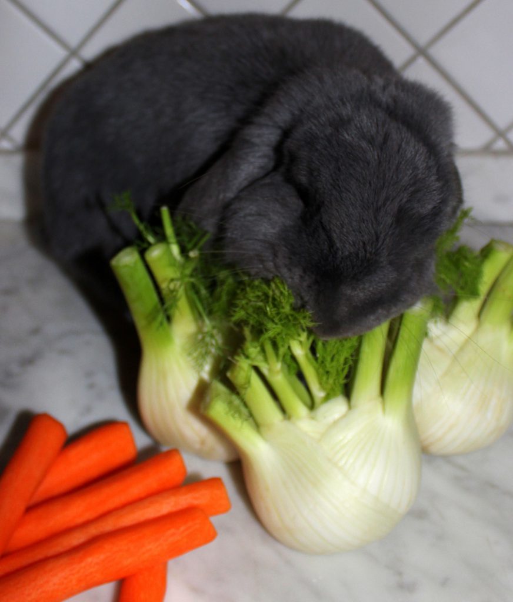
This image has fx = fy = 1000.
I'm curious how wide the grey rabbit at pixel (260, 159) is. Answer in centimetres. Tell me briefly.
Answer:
Approximately 15.4 cm.
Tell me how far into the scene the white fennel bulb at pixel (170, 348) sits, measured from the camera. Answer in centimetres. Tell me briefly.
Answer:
Maybe 62.3 cm.
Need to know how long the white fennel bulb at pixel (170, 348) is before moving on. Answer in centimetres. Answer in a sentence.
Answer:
I make the white fennel bulb at pixel (170, 348) about 15.2 cm.
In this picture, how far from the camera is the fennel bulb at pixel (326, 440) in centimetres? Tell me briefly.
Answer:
About 58.2 cm.
